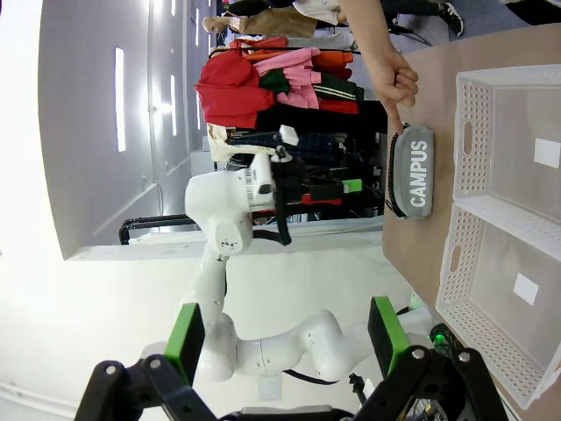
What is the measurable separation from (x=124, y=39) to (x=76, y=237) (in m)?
2.037

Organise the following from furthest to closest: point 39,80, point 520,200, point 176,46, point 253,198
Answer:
1. point 176,46
2. point 39,80
3. point 253,198
4. point 520,200

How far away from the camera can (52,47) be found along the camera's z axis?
1.489 meters

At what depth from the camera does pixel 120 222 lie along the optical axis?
9.080 feet

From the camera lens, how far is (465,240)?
497 mm

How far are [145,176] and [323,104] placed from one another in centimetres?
254.3

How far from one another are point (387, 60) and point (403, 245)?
1.718 ft

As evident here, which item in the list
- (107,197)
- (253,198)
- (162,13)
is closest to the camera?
(253,198)

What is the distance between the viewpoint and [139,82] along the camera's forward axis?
3168mm

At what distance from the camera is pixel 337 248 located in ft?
6.297

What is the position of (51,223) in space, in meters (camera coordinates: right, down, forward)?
(-1.479, 0.047, 1.670)

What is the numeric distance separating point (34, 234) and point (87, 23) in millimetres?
1673

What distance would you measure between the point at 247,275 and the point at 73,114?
171.8 centimetres

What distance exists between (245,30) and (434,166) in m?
2.513

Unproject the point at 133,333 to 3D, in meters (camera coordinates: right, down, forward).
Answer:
(-1.017, 0.811, 1.926)

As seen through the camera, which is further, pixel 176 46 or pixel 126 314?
pixel 176 46

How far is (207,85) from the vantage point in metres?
1.692

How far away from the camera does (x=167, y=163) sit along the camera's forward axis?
433.8 cm

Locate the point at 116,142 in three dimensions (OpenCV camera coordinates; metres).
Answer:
(-1.550, -0.688, 2.658)

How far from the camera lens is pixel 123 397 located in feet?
0.281

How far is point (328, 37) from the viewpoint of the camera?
9.449 ft

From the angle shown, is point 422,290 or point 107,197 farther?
point 107,197

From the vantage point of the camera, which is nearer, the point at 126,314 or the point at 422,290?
the point at 422,290
